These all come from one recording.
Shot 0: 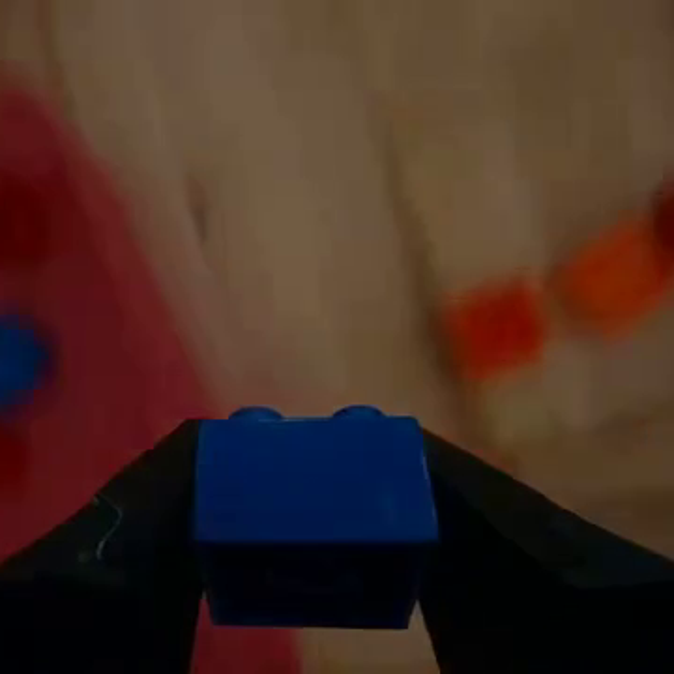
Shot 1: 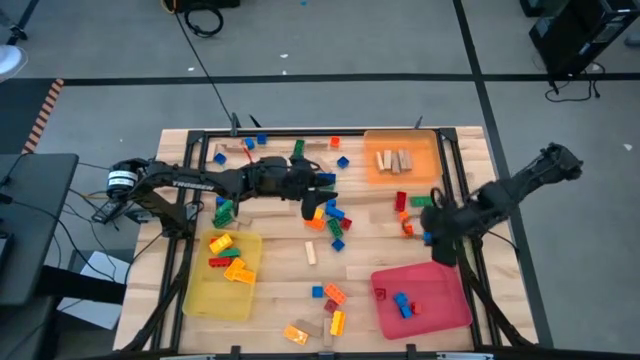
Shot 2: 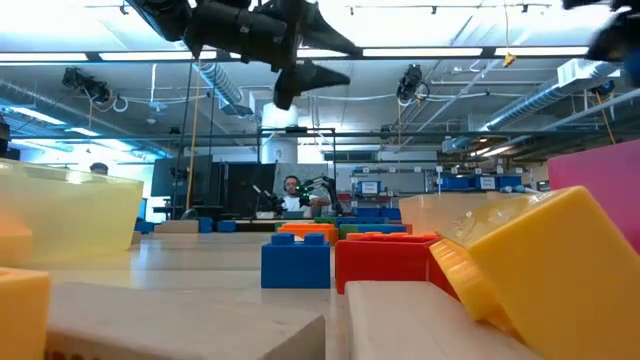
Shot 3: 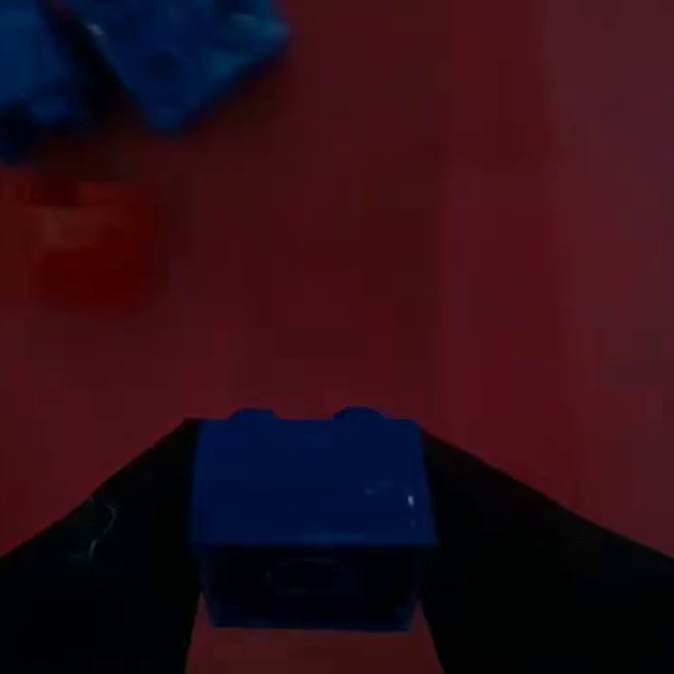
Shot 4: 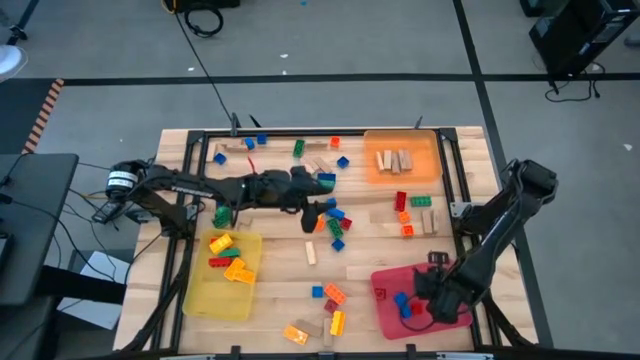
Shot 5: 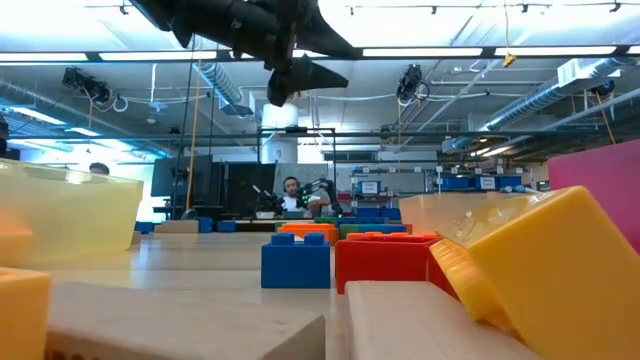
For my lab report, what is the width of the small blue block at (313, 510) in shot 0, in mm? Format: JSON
{"answer_mm": 30}
